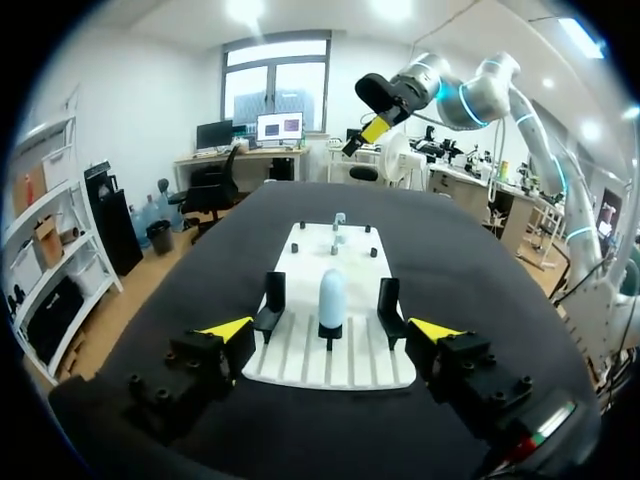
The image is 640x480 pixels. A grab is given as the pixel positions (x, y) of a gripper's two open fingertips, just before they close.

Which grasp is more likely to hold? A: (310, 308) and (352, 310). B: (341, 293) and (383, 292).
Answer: A

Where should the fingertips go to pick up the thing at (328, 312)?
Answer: [[306, 311], [355, 313]]

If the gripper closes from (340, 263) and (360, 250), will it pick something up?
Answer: No

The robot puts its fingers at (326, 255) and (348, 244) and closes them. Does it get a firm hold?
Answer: Yes

